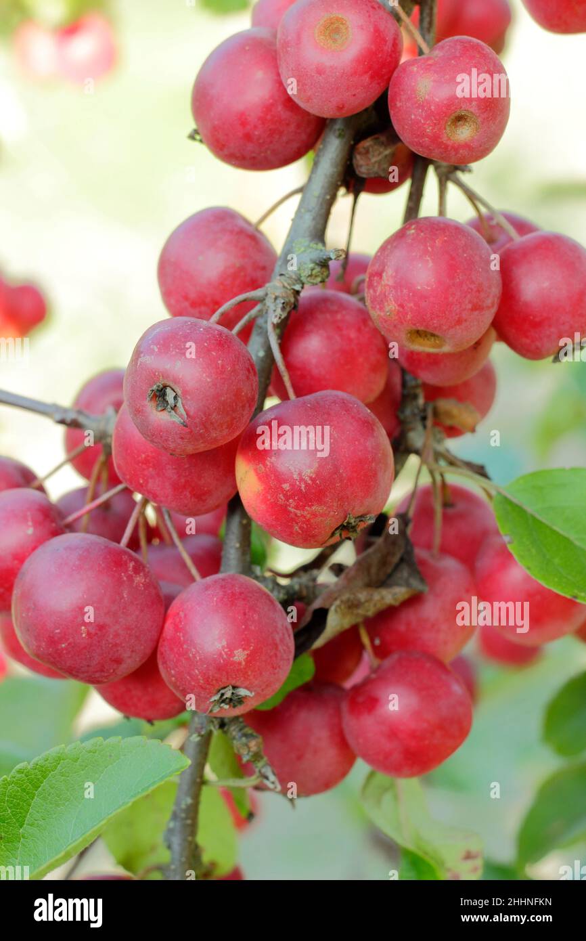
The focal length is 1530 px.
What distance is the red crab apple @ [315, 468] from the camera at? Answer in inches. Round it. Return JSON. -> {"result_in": 11}
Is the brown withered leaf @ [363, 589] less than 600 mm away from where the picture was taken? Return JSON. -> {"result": true}
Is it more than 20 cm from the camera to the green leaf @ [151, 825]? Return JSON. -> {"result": true}
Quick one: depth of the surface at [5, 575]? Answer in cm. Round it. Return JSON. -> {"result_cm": 32}
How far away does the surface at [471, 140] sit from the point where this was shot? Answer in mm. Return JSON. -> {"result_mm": 298}
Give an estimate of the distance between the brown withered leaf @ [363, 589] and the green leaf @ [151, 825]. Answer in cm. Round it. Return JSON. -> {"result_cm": 10}
